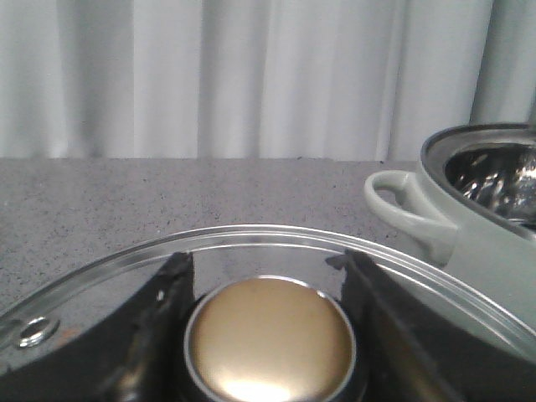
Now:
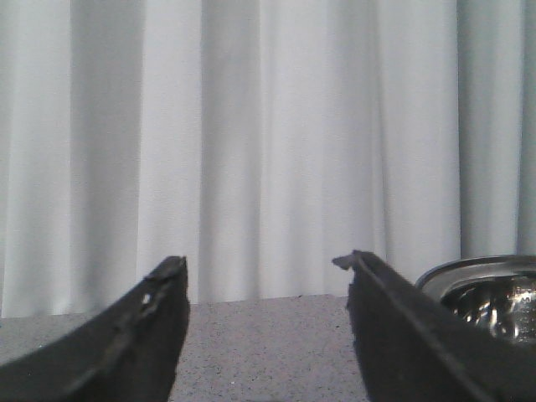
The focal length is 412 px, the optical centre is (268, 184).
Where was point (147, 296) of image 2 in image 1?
on the gripper
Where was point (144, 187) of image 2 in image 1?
[139, 28]
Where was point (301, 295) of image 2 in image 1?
[300, 156]
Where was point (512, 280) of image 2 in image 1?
[528, 148]
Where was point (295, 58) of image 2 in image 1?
out of view
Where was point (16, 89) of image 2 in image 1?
out of view
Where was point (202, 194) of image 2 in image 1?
[203, 41]
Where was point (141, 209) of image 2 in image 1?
[136, 54]
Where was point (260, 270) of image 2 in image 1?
[261, 130]
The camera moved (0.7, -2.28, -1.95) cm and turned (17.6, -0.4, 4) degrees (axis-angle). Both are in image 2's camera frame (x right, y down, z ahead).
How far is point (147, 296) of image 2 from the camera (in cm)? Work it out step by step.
In image 1: it moves with the camera, so can't triangulate
Depth ≈ 8.7 cm
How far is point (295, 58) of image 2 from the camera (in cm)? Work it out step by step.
In image 1: out of view, so can't triangulate
Depth ≈ 60.6 cm
